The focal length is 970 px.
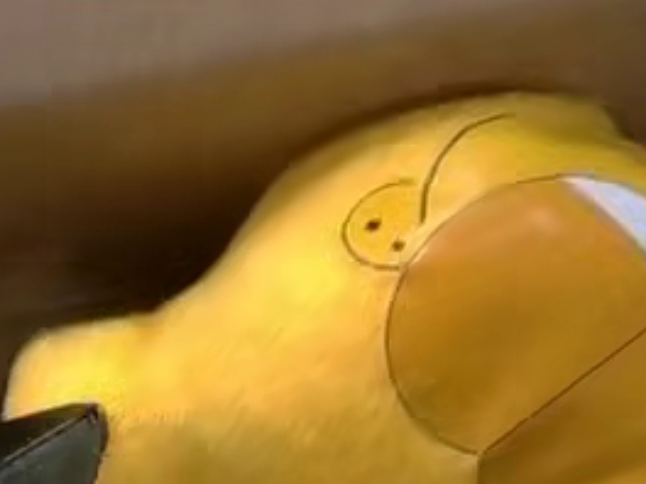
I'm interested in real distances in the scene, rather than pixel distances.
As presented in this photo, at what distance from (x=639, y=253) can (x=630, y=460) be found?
0.024m

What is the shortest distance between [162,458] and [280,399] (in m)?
0.015

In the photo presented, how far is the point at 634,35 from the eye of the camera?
125 millimetres

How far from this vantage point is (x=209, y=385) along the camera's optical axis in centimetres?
11.0

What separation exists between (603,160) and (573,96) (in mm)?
17

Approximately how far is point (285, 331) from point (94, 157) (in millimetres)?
39

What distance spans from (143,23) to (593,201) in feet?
0.186

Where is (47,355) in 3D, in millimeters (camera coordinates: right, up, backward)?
(-34, -14, -118)

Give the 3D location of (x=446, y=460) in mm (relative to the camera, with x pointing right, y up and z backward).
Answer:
(14, -24, -104)

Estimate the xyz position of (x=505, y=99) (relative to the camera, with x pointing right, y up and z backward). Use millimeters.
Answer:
(24, 18, -128)

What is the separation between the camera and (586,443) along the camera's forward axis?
0.104 m

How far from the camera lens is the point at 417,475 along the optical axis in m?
0.105

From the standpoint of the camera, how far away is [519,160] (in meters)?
0.117

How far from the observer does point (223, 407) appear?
0.109 meters

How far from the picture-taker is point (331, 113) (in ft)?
0.420

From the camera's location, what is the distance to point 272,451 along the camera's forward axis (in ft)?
0.350

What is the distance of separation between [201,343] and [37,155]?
0.035 m

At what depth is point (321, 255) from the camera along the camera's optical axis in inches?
4.50
